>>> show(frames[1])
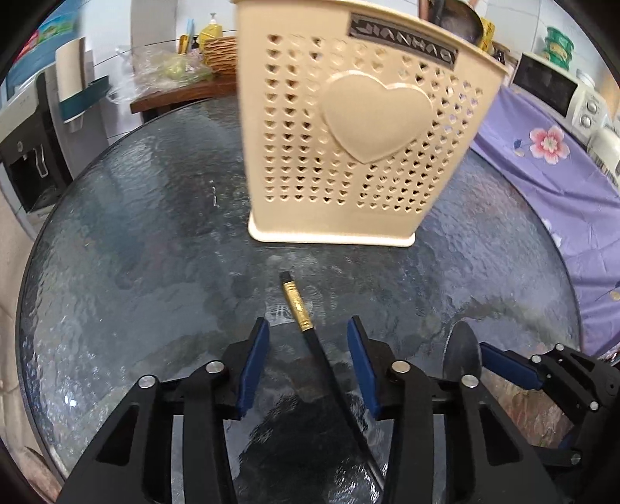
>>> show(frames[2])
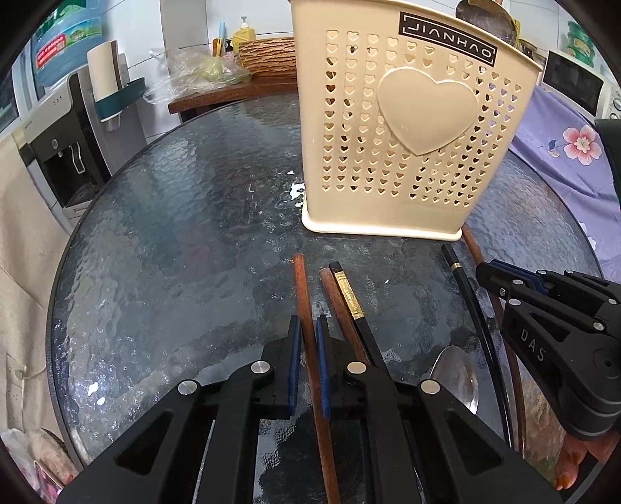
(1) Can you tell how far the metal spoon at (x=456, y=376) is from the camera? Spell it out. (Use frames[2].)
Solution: nine centimetres
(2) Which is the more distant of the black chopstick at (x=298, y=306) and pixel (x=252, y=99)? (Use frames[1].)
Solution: the black chopstick at (x=298, y=306)
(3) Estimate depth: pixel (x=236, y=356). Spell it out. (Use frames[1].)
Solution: nine centimetres
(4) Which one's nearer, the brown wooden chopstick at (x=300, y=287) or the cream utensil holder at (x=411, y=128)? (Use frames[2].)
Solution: the cream utensil holder
